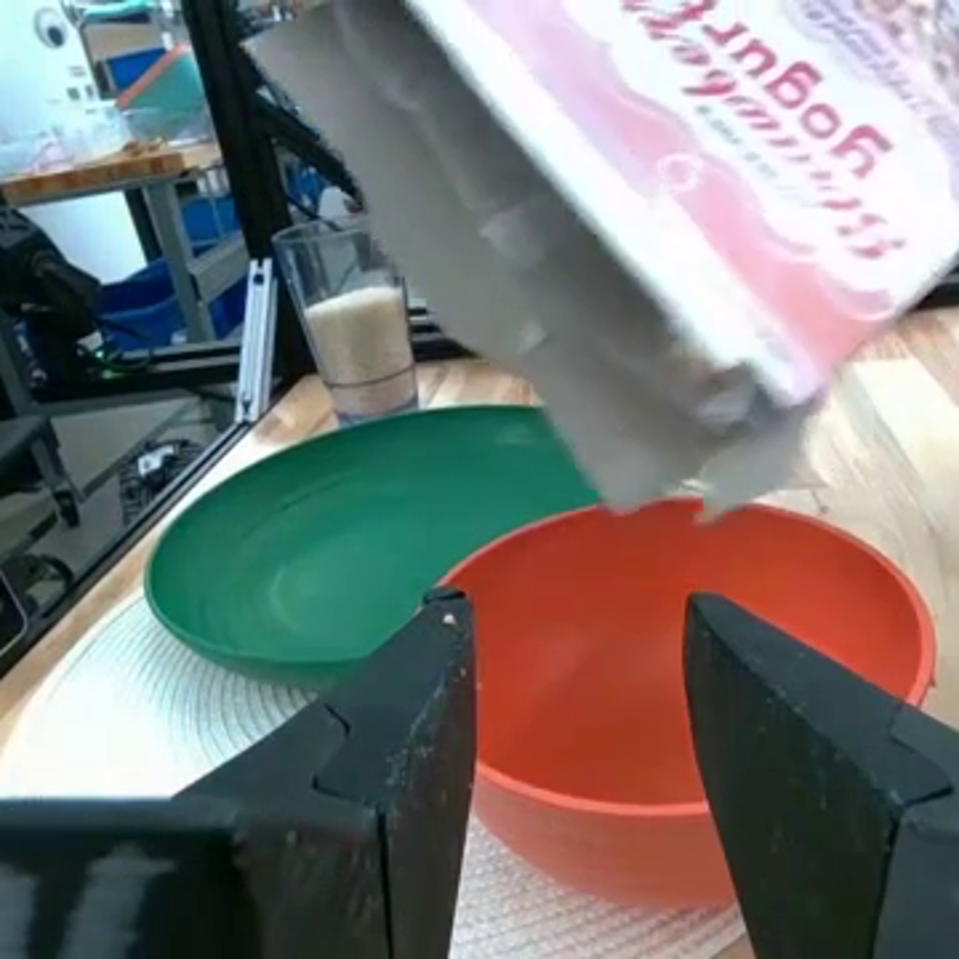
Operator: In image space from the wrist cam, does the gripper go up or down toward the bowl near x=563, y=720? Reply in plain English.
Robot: Down, in its own frame.
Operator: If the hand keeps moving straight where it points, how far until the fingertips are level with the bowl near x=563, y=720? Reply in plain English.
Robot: About 162 mm.
